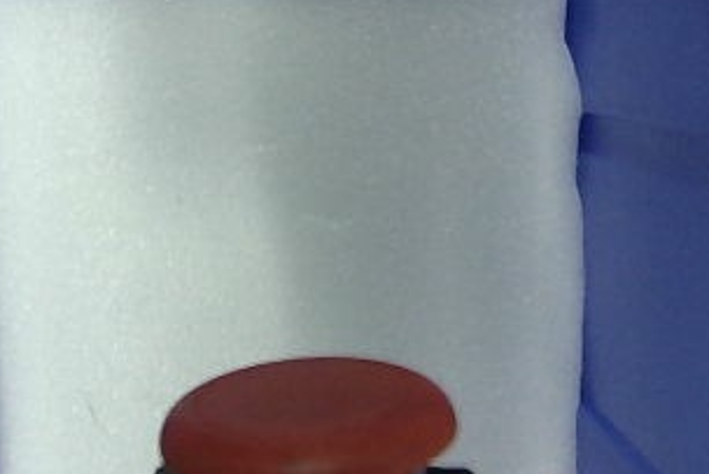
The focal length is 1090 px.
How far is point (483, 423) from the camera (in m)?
0.310
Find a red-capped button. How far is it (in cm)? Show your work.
Pixel: (320, 440)
Opposite edges: (162, 440), (451, 440)
Apparent size = 451 − 162 = 289 px
Physical size ≈ 3.9 cm
Depth = focal length × physical size / apparent size = 1090 × 3.9 / 289 = 14.7 cm
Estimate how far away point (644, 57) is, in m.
0.256
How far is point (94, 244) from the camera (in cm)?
30.6
